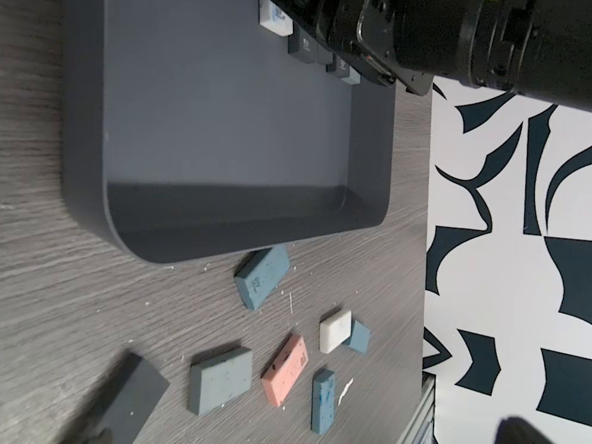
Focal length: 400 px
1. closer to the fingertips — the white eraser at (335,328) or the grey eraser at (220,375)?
The grey eraser
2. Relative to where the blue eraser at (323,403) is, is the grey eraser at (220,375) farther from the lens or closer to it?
Closer
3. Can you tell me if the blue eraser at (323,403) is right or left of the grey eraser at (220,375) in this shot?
Right
